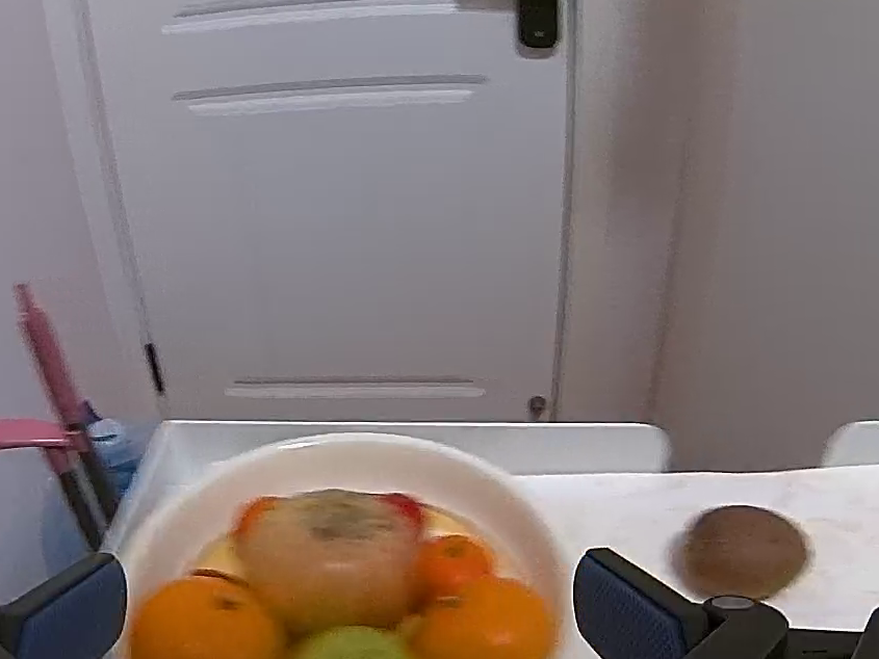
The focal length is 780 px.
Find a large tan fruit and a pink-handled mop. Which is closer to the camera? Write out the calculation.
Large tan fruit: pixel (331, 565), depth ~ 28.8 cm
Pink-handled mop: pixel (58, 391), depth ~ 52.5 cm
Comparison: 28.8 < 52.5
Closer: large tan fruit
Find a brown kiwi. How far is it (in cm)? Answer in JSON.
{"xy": [747, 550], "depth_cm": 31.9}
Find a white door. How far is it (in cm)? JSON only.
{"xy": [320, 82], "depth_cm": 112.3}
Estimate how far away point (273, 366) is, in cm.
143.1
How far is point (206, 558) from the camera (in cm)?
36.4
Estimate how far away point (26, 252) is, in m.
1.075
